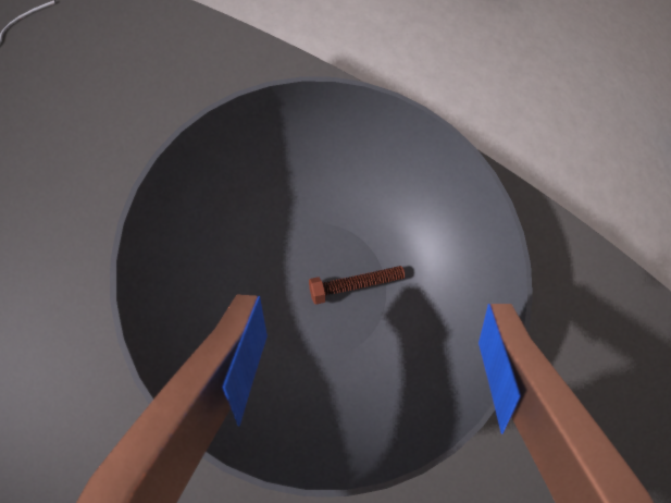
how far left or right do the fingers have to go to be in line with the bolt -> Left 0.013 metres
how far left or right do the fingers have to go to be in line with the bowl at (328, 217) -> Left 0.028 metres
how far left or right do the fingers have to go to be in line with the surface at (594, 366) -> Right 0.160 metres
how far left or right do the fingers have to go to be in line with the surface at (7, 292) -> Left 0.232 metres
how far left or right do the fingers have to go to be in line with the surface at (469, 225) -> Right 0.051 metres
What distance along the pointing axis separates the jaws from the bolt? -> Approximately 0.064 metres
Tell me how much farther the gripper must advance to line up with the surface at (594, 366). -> Approximately 0.066 metres
